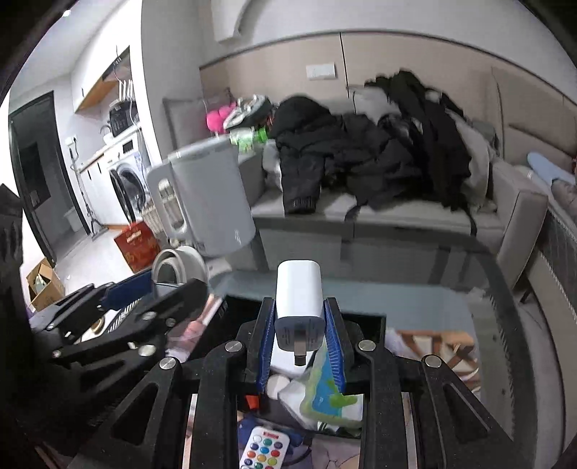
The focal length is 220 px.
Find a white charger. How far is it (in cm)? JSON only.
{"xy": [299, 324], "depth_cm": 10.4}
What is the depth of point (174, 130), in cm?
102.7
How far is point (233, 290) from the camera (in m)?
0.445
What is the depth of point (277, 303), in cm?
11.1
